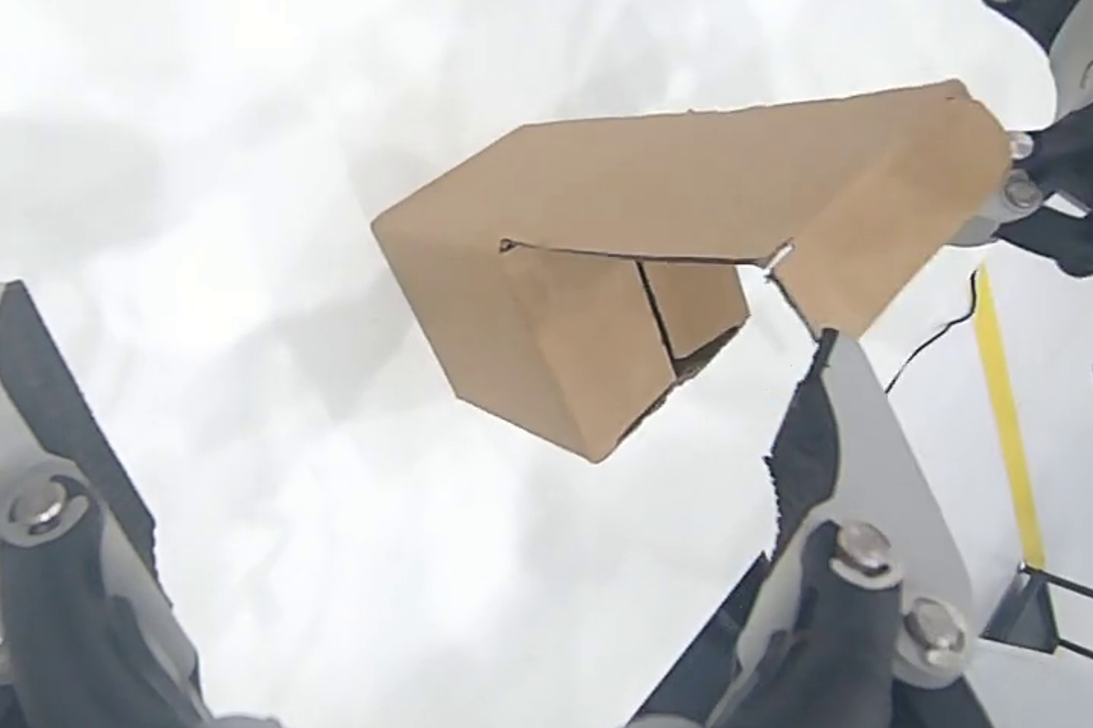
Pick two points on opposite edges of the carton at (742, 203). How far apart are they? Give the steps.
Real size ≈ 17.3 cm
Edge pixels: (436, 355), (967, 93)
Apparent size = √((967 − 436)² + (355 − 93)²) = 592 px
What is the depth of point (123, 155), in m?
0.212
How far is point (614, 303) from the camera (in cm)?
21.2
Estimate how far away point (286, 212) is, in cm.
24.1
